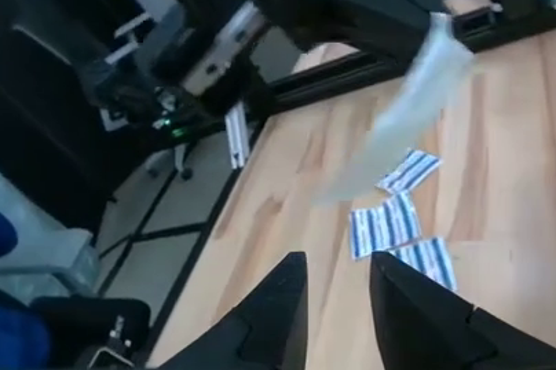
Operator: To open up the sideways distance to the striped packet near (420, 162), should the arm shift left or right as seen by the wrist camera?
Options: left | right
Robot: left
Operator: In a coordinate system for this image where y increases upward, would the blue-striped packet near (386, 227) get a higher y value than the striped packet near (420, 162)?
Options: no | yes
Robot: no
